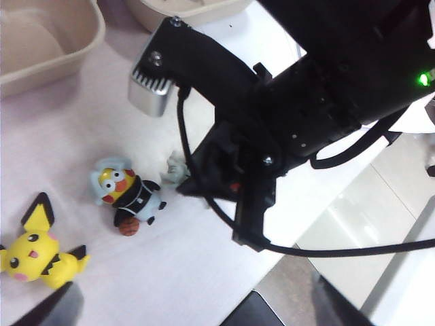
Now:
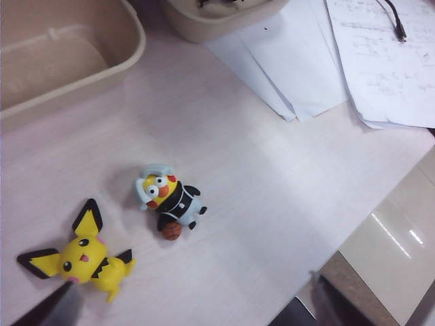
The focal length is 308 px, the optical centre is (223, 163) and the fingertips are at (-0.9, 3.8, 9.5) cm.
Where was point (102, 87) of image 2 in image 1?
[57, 75]
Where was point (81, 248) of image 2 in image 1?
[30, 244]
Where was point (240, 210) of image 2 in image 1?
[200, 205]
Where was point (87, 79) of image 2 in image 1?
[40, 66]
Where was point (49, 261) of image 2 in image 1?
out of view
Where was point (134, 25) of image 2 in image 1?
[93, 13]
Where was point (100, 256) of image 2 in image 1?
[51, 252]
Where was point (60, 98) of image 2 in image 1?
[9, 85]
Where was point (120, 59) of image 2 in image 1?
[77, 47]
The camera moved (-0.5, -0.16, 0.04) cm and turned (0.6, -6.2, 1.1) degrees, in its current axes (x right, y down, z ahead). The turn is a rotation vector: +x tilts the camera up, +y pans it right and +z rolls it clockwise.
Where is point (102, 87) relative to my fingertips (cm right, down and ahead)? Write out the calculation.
In image 1: (57, 75)
Lens distortion: small
With the camera's turn undone = (57, 75) rotated by (-0.6, 6.2, -1.1) degrees = (97, 85)
Parallax in x = 97 - 102 = -5 px, too small to triangulate
Depth by eye ≈ 27.6 cm
Right of the camera = (x - centre x) · depth / focal length = (102 - 223) · 27.6 / 308 = -10.8 cm
Down from the camera = (y - centre y) · depth / focal length = (87 - 163) · 27.6 / 308 = -6.8 cm
From the fingertips = (right, down, depth) - fingertips = (-10.8, -6.8, 27.6) - (-0.9, 3.8, 9.5) = (-9.9, -10.6, 18.1) cm
If I closed now, would that point be between the fingertips? no
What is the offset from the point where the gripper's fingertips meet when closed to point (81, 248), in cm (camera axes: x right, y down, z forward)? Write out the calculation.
In image 1: (30, 244)
Lens distortion: small
With the camera's turn undone = (30, 244) rotated by (-0.6, 6.2, -1.1) degrees = (75, 246)
Parallax in x = 75 - 81 = -6 px, too small to triangulate
Depth by eye ≈ 21.1 cm
Right of the camera = (x - centre x) · depth / focal length = (81 - 223) · 21.1 / 308 = -9.7 cm
Down from the camera = (y - centre y) · depth / focal length = (248 - 163) · 21.1 / 308 = 5.8 cm
From the fingertips = (right, down, depth) - fingertips = (-9.7, 5.8, 21.1) - (-0.9, 3.8, 9.5) = (-8.8, 2.0, 11.6) cm
If I closed now, would that point be between the fingertips? no
